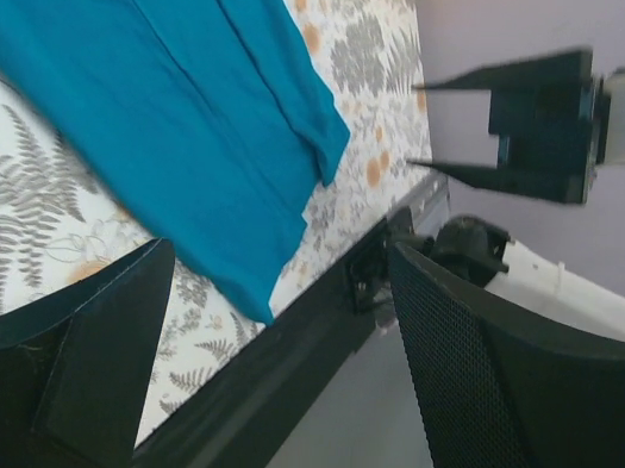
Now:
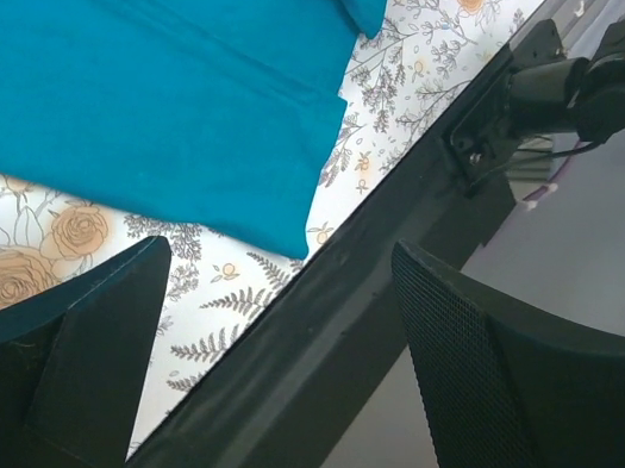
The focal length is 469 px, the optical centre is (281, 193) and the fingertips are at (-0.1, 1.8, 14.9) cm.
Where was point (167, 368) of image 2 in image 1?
[162, 389]
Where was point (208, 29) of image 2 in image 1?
[250, 151]
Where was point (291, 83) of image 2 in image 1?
[281, 201]
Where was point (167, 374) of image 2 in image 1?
[161, 395]
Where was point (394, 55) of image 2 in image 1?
[331, 201]
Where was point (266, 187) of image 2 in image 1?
[253, 267]
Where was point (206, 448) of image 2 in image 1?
out of view
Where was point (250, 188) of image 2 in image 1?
[244, 264]
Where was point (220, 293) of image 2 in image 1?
[208, 338]
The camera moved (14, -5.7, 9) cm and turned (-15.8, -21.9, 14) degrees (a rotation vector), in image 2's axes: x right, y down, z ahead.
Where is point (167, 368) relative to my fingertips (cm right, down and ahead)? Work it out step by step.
In image 1: (162, 389)
Lens distortion: small
With the camera's turn undone = (162, 389) rotated by (15.8, 21.9, -14) degrees = (377, 248)
Disparity in x = 377 − 167 = 210 px
Pixels from centre = 377 − 281 = 96 px
Depth = (focal length × move right − pixels from centre × move ahead) / disparity = (469 × 14 − 96 × 9) / 210 = (6566 − 864) / 210 = 5702 / 210 = 27.2 cm
Right of the camera = (x − centre x) × depth / focal length = (167 − 281) × 27.2 / 469 = -6.6 cm
Down from the camera = (y − centre y) × depth / focal length = (368 − 193) × 27.2 / 469 = 10.1 cm
From the fingertips = (right, down, depth) − fingertips = (-6.6, 10.1, 27.2) − (-0.1, 1.8, 14.9) = (-6.5, 8.3, 12.3) cm
Between the fingers? no
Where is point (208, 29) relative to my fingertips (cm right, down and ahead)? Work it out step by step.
In image 1: (250, 151)
Lens distortion: small
With the camera's turn undone = (250, 151) rotated by (15.8, 21.9, -14) degrees = (410, -6)
Disparity in x = 410 − 208 = 202 px
Pixels from centre = 410 − 281 = 129 px
Depth = (focal length × move right − pixels from centre × move ahead) / disparity = (469 × 14 − 129 × 9) / 202 = (6566 − 1161) / 202 = 5405 / 202 = 26.8 cm
Right of the camera = (x − centre x) × depth / focal length = (208 − 281) × 26.8 / 469 = -4.2 cm
Down from the camera = (y − centre y) × depth / focal length = (29 − 193) × 26.8 / 469 = -9.4 cm
From the fingertips = (right, down, depth) − fingertips = (-4.2, -9.4, 26.8) − (-0.1, 1.8, 14.9) = (-4.1, -11.2, 11.9) cm
Between the fingers? no
